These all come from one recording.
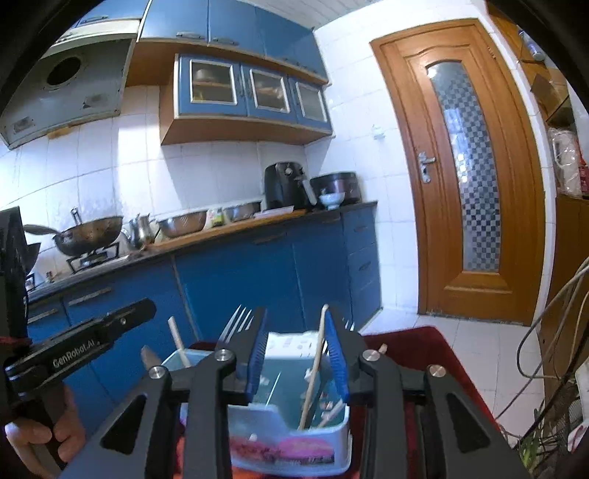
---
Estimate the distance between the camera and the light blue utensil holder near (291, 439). 14.3 centimetres.
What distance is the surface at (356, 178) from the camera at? 134.9 centimetres.
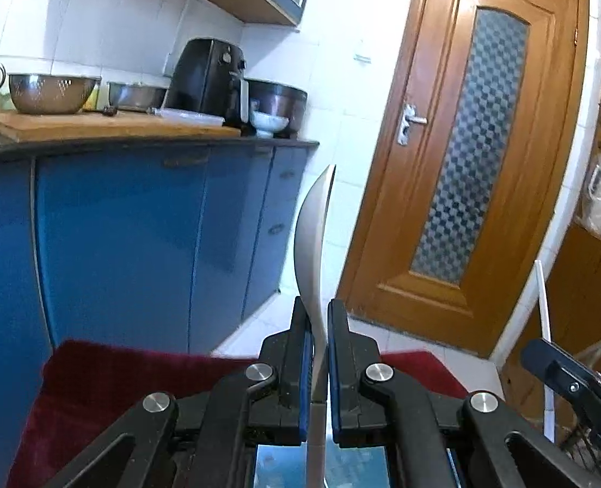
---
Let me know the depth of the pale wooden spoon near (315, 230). 10.1 centimetres.
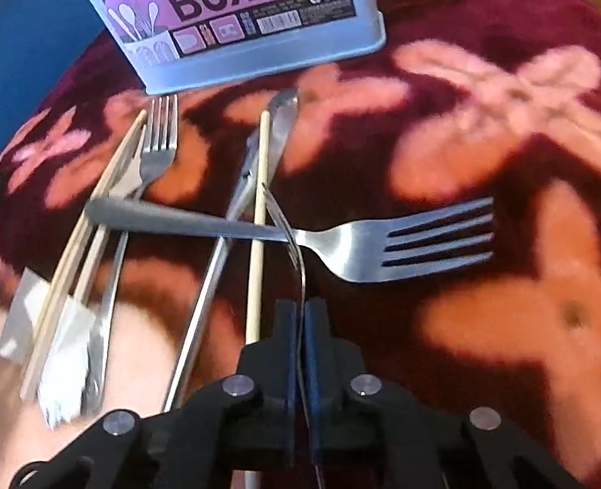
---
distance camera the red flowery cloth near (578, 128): 14.4 centimetres.
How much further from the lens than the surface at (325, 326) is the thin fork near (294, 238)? 4.7 centimetres.
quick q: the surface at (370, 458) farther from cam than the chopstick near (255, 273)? No.
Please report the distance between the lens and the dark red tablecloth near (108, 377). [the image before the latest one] 32.8 centimetres.
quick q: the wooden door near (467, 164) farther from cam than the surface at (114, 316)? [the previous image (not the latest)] Yes.
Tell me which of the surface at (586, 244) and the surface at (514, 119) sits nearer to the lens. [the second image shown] The surface at (586, 244).
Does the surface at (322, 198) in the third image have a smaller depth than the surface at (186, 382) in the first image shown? No.
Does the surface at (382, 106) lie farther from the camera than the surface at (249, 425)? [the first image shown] Yes.
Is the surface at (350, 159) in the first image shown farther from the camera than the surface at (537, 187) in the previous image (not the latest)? Yes.
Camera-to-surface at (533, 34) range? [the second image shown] 100.0 centimetres.
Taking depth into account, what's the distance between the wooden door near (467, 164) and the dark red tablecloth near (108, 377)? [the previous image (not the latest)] 144.5 centimetres.
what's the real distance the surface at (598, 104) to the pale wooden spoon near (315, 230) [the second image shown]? 157.9 centimetres.
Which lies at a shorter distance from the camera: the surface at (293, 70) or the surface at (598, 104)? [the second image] The surface at (598, 104).
